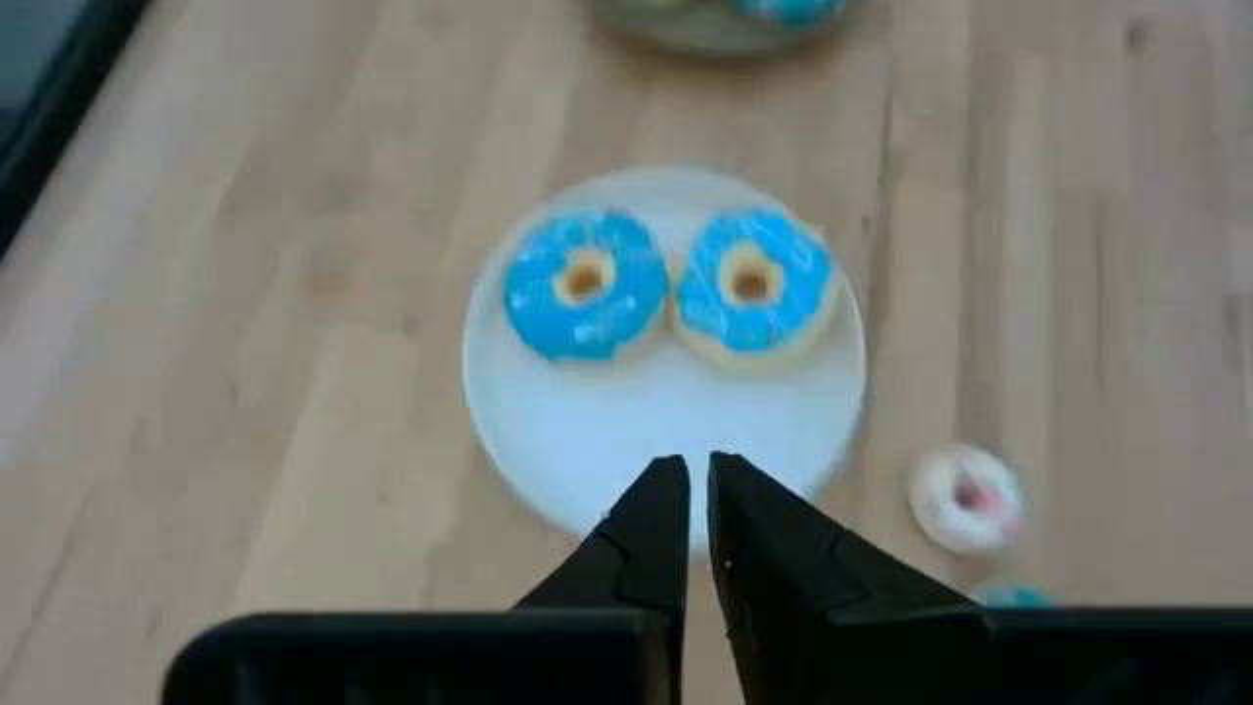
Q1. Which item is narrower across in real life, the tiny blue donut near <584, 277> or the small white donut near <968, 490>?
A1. small white donut

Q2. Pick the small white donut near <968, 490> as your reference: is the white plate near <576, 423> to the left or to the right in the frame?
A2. left

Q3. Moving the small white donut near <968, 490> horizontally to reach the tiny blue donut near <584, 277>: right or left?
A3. left

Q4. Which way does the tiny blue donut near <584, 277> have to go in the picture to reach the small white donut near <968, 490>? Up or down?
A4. down

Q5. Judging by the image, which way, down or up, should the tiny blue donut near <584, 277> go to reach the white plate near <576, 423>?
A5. down

